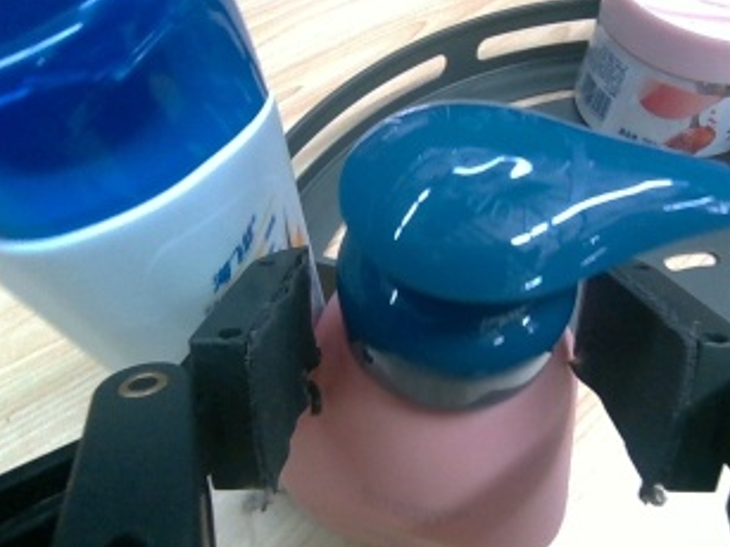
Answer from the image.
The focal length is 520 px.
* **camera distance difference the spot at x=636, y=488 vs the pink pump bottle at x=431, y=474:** 6.9 cm.
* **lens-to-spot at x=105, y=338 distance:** 8.1 cm.
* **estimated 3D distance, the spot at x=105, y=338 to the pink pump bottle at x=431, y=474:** 6.6 cm.
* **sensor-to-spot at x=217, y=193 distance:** 7.8 cm.
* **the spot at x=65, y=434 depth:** 20.0 cm.
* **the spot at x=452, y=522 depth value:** 11.2 cm.
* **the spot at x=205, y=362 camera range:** 6.9 cm.
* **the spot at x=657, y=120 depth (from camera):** 23.3 cm.
